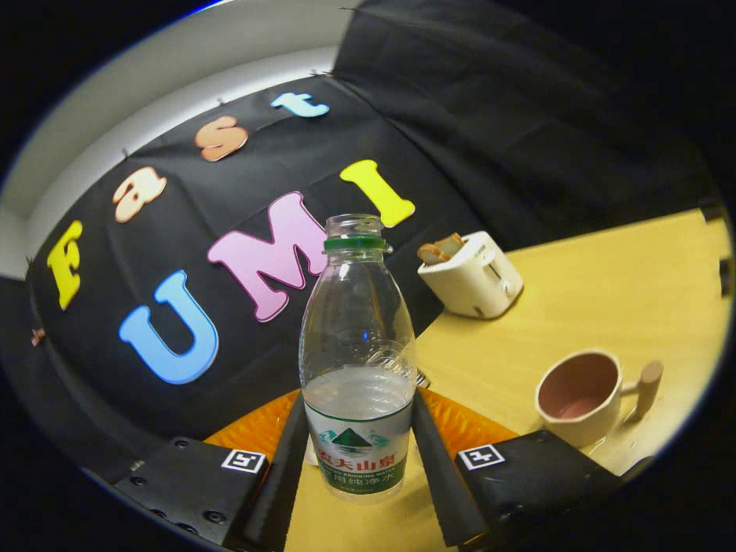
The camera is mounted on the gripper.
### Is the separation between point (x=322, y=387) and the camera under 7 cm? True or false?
false

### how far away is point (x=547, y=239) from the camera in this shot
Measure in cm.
84.9

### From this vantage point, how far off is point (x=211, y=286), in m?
0.606

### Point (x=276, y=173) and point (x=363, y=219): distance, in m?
0.780

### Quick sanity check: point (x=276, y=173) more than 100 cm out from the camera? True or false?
false

